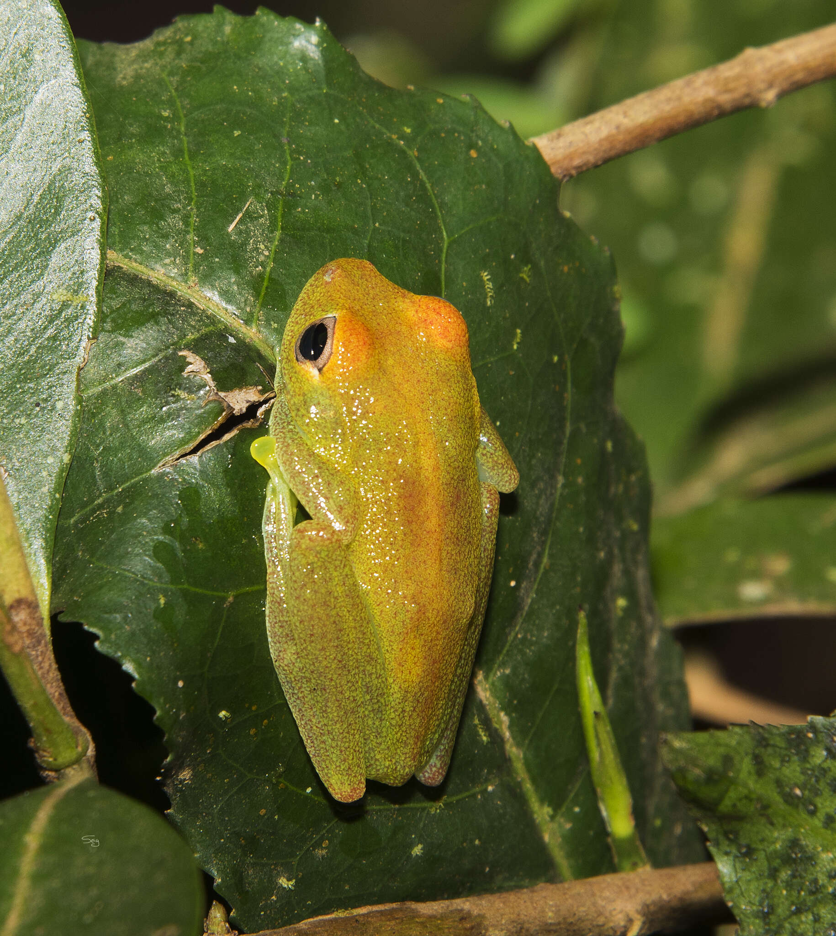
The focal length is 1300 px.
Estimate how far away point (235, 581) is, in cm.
8.2
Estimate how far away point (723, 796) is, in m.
0.086
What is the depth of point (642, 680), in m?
0.105
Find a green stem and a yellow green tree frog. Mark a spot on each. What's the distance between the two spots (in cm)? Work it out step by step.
Green stem: at (607, 764), depth ~ 9.7 cm
Yellow green tree frog: at (379, 525), depth ~ 9.0 cm
Difference in the image plane ~ 2.5 cm
Depth difference = 9.7 - 9.0 = 0.7 cm
Total distance = sqrt(difference in the image plane**2 + depth difference**2) = sqrt(2.5**2 + 0.7**2) = 2.6 cm
